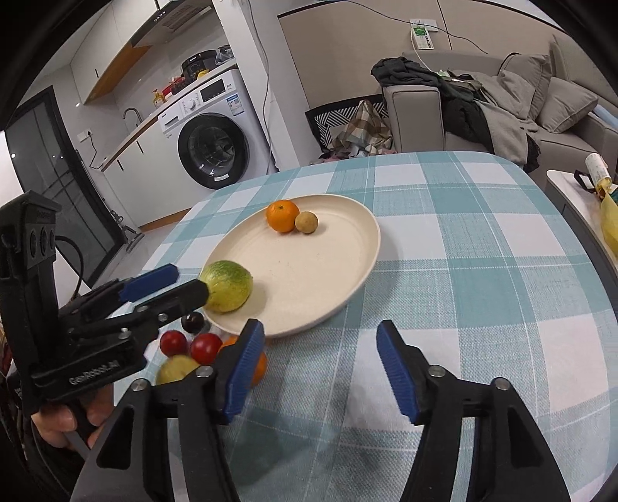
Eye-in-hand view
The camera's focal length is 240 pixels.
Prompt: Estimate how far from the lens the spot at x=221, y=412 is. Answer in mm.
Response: 59 millimetres

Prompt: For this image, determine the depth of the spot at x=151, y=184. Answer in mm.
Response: 1447 millimetres

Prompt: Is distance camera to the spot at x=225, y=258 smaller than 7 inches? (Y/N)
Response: N

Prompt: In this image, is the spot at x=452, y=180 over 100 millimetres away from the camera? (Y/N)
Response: Y

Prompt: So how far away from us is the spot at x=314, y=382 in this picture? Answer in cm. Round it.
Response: 16 centimetres

